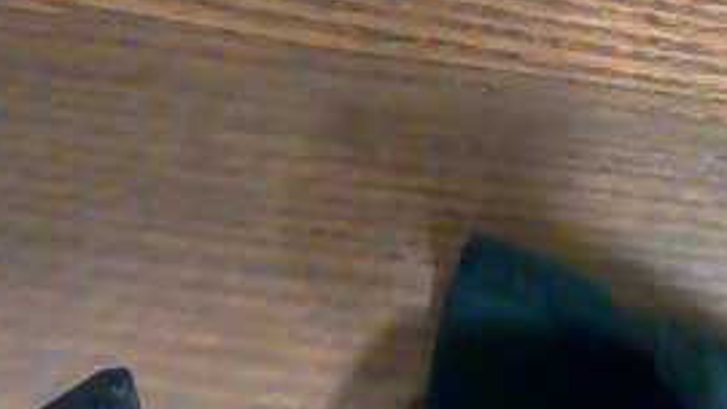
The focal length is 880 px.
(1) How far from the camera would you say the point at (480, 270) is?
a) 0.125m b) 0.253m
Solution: a
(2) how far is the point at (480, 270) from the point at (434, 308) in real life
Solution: 0.009m
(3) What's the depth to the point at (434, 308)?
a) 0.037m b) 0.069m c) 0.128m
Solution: c
